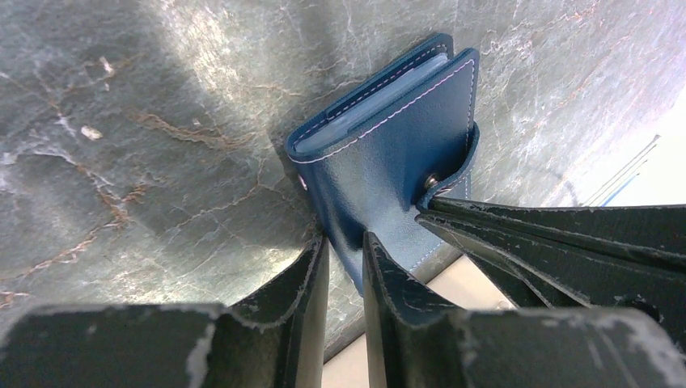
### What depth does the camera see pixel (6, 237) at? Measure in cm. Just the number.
7.9

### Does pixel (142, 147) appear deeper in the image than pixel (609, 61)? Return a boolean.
false

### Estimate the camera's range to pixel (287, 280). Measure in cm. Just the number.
9.1

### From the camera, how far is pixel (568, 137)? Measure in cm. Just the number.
27.9

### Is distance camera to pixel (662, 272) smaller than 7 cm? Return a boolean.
false

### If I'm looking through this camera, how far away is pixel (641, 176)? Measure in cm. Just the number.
59.9

